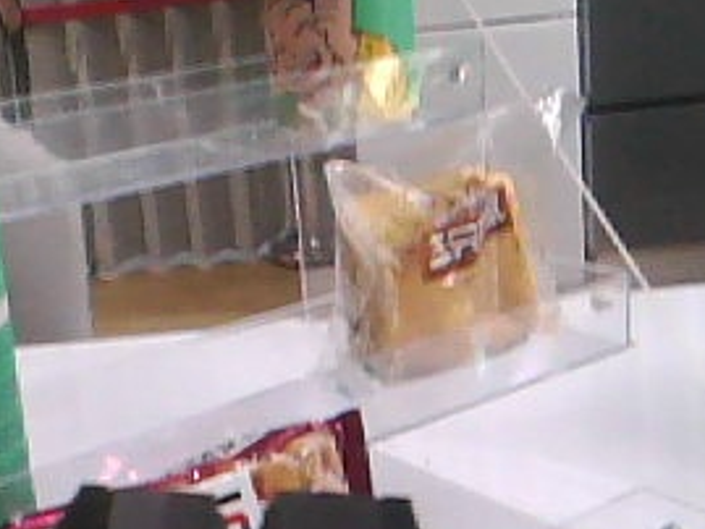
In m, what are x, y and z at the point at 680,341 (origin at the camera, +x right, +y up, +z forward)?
(0.207, -0.050, 0.840)

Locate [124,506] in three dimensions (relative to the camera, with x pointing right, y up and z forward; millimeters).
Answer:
(-20, -21, 109)

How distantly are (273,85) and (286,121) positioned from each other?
1.5 centimetres

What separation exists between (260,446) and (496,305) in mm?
146

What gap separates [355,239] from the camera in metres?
0.494

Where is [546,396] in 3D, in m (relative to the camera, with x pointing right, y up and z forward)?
(0.114, -0.078, 0.771)

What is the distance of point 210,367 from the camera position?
34.23 inches

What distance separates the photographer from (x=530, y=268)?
523mm

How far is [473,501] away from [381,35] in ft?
0.776

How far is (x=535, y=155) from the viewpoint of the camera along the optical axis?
531 millimetres

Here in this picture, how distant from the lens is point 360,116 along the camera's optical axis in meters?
0.537

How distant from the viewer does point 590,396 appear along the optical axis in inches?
30.12

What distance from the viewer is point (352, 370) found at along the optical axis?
489mm

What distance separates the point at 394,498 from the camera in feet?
0.375

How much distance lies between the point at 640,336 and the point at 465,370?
0.392 m

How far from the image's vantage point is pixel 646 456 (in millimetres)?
679

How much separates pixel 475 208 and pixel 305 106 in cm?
8.2
